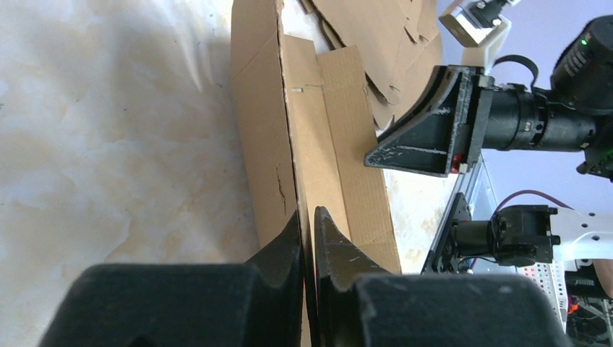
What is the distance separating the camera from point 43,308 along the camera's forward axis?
155 mm

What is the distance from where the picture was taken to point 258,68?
176mm

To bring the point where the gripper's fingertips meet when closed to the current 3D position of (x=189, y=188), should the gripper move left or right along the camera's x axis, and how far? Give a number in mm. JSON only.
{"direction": "left", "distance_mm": 85}

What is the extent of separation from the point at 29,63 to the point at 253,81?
0.380 ft

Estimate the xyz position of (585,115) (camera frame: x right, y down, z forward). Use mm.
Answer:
(237, -50, 268)

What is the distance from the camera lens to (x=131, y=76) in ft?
0.65

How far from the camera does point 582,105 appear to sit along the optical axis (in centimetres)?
25.5

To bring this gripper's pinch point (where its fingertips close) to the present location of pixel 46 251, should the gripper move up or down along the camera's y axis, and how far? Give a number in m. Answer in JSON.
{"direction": "down", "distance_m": 0.021}

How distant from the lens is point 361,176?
319mm

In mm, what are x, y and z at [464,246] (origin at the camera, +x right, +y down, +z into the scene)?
(260, 123, 528)

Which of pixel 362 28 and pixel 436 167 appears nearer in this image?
pixel 436 167

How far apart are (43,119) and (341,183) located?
0.24 m

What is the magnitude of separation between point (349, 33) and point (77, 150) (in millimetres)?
309

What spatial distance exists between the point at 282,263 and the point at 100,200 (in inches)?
5.87

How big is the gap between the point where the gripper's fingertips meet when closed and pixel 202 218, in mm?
108

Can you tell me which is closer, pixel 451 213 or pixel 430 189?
pixel 430 189

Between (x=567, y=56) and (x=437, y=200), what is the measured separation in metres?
0.33

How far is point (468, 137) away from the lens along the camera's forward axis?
28.0 cm

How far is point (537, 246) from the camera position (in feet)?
1.44

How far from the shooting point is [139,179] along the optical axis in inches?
7.69

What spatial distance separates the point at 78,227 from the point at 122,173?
0.123 ft

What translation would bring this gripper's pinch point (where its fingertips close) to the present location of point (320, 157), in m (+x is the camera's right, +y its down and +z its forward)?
(0.009, -0.035, 0.161)

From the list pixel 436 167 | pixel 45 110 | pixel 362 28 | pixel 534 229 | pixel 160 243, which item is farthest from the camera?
pixel 534 229

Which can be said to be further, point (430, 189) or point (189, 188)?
point (430, 189)

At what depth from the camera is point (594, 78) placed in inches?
9.24

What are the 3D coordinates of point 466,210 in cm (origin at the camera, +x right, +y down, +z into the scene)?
(30.7, 7.2, 61.5)

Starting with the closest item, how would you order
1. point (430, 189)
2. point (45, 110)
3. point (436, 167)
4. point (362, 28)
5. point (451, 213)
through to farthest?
point (45, 110)
point (436, 167)
point (362, 28)
point (430, 189)
point (451, 213)
